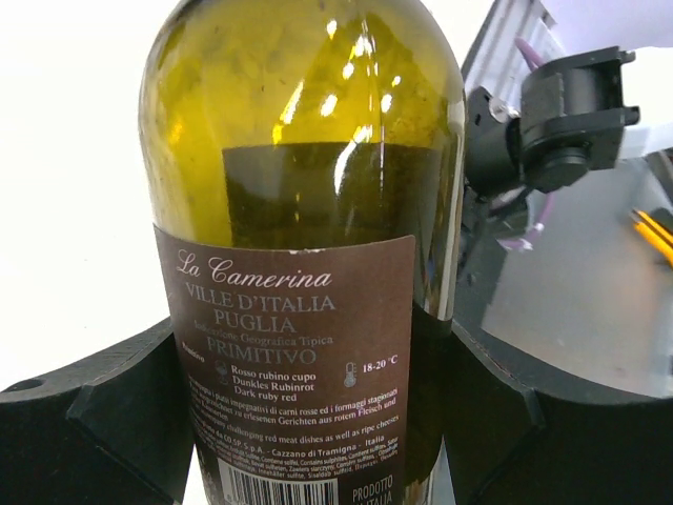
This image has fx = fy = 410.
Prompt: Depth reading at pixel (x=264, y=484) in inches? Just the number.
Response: 4

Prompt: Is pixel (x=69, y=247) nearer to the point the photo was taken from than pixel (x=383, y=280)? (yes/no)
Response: No.

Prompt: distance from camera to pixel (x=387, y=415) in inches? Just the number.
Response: 3

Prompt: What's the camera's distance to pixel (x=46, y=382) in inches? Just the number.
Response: 3

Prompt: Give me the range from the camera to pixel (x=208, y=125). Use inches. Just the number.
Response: 3

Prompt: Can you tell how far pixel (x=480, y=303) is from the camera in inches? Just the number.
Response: 16

